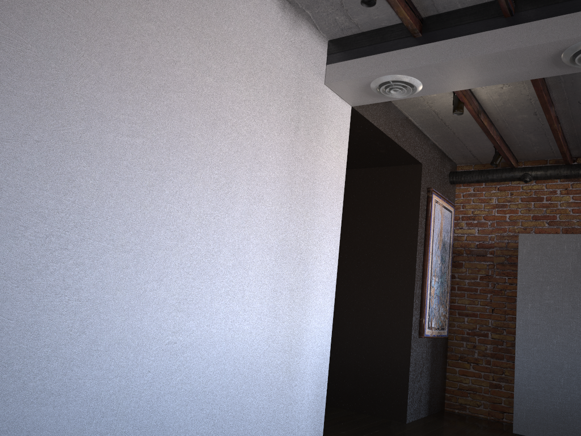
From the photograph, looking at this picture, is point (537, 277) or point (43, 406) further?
point (537, 277)

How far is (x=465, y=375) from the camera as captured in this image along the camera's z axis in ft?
17.6

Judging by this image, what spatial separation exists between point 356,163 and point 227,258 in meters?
2.84

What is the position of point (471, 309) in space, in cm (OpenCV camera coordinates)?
(197, 95, 545)

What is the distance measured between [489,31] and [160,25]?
1.78 meters

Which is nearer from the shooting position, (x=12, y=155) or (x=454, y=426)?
(x=12, y=155)

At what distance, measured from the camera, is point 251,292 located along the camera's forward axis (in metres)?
2.71

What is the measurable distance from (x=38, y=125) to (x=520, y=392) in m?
4.34

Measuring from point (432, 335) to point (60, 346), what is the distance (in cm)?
391

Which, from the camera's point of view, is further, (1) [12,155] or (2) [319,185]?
(2) [319,185]

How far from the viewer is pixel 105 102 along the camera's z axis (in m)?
1.97

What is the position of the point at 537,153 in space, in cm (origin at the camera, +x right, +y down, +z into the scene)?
(255, -70, 519)

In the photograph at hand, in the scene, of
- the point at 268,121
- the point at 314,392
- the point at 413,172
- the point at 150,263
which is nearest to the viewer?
the point at 150,263

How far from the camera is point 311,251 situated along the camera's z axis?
321 cm

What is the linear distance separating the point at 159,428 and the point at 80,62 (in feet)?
5.06

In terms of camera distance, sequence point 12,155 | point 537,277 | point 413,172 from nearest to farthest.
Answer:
point 12,155 → point 537,277 → point 413,172

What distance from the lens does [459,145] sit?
5171 mm

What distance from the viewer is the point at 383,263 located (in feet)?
16.2

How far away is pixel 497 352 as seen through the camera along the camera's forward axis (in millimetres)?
5236

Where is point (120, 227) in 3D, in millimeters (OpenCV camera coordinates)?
(-684, 25, 2026)

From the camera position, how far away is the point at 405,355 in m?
4.64

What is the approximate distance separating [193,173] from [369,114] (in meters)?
2.00

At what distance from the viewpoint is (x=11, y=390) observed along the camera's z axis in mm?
1670
